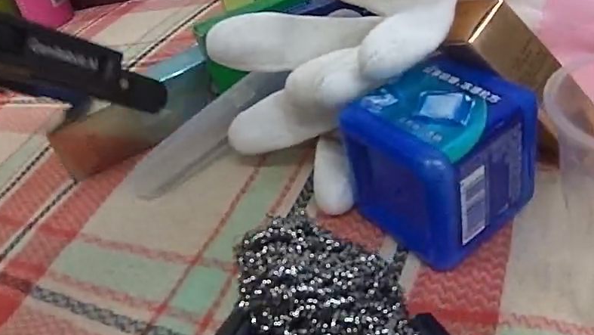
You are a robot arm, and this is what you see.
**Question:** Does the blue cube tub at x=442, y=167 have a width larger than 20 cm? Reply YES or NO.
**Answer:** NO.

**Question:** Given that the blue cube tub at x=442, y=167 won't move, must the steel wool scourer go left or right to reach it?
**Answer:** Right.

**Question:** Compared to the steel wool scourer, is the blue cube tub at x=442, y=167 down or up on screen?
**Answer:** Up.

